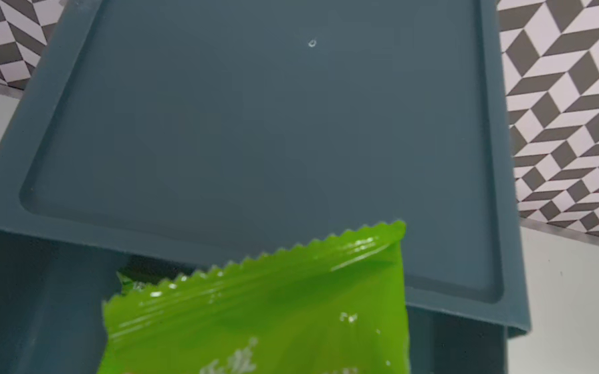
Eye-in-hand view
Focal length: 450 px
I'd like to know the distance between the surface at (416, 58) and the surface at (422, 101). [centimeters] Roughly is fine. Roughly 2 centimetres
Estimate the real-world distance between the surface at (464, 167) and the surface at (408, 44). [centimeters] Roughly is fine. Roughly 6 centimetres
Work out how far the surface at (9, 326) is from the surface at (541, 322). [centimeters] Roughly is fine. Roughly 46 centimetres
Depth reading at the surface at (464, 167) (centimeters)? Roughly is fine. Roughly 18 centimetres
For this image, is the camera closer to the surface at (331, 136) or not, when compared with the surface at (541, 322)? Yes
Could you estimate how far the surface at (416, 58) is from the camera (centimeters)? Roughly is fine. Roughly 20 centimetres
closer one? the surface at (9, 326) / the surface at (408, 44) The surface at (9, 326)
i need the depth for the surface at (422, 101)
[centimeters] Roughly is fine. Roughly 19 centimetres
